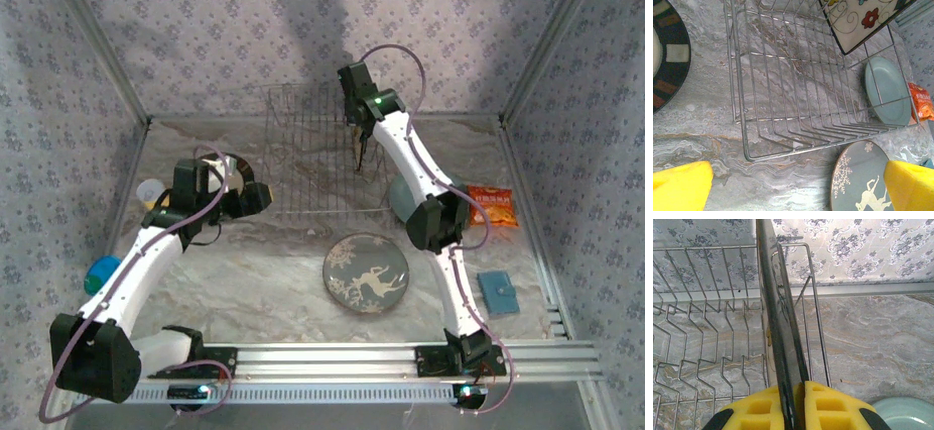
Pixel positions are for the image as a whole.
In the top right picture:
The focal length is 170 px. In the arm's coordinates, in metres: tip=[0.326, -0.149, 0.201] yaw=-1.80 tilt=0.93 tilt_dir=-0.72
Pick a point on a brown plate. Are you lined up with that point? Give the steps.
Brown plate: pixel (668, 53)
Going straight down, the gripper lands at: (727, 168)
Gap right in the picture ≈ -0.097 m
Gap up in the picture ≈ 0.142 m
Picture right, in the arm's axes = (cos(yaw), sin(yaw)) = (cos(-1.80), sin(-1.80)) = (-0.227, -0.974)
Picture up, in the arm's axes = (-sin(yaw), cos(yaw)) = (0.974, -0.227)
Move = gap right × picture right + gap up × picture up = -0.097 × (-0.227, -0.974) + 0.142 × (0.974, -0.227) = (0.160, 0.062) m
Target = tip + move = (0.326, -0.149) + (0.160, 0.062) = (0.486, -0.087) m
Length of the move = √(0.160² + 0.062²) = 0.172 m
Lined up (within 0.02 m)? 0.172 ≥ 0.02, so no
